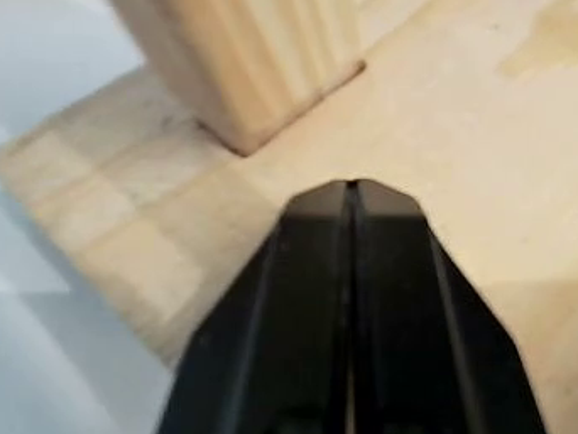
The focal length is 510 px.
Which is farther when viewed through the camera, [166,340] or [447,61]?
[447,61]

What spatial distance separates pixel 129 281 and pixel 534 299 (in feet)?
0.245

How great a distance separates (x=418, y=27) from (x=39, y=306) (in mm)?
108

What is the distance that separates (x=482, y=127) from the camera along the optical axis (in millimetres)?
110

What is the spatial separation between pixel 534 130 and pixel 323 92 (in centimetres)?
4.8

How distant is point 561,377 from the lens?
0.290 ft

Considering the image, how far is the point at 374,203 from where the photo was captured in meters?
0.083

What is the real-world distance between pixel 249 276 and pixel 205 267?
0.026 meters

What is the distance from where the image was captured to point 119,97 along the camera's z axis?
0.373 feet

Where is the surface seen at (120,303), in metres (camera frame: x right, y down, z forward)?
(-0.029, 0.015, 0.094)

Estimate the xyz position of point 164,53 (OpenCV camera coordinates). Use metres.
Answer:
(-0.021, -0.028, 0.088)

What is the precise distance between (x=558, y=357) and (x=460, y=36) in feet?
0.250

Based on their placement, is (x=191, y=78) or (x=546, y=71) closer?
(x=191, y=78)

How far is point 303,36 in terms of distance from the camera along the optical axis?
97 mm

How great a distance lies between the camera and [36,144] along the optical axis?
0.109 m

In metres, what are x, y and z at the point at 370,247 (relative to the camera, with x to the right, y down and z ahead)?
(0.012, 0.004, 0.073)

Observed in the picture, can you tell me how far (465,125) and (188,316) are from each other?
7.0 centimetres

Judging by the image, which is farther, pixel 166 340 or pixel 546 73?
pixel 546 73

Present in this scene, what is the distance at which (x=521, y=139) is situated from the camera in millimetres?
108

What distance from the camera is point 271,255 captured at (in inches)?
2.90

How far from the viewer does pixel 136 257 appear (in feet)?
0.322
